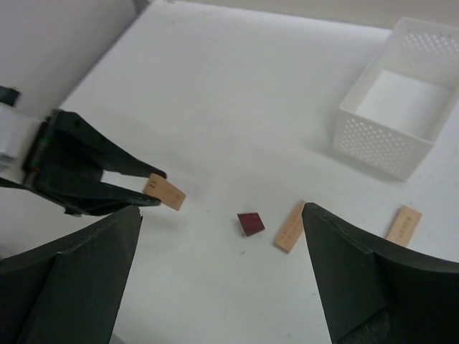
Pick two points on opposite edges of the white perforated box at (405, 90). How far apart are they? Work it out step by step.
True size ≈ 22.0 cm
Endpoints: (366, 162), (443, 25)
Apparent size = sqrt((443 - 366)^2 + (162 - 25)^2) = 157 px
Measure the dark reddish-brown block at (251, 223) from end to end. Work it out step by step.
True size ≈ 3.1 cm
Endpoints: (247, 213), (255, 233)
Apparent size = sqrt((255 - 247)^2 + (233 - 213)^2) = 22 px
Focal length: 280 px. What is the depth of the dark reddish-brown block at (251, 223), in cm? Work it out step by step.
Distance from the camera = focal length * true size / apparent size = 280 * 3.1 / 22 = 39.5 cm
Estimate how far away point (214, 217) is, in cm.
44.4
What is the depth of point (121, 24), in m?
0.817
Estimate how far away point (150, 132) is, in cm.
55.3
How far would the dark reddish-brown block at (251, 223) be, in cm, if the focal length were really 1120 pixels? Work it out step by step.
Distance from the camera = focal length * true size / apparent size = 1120 * 3.1 / 22 = 157.8 cm
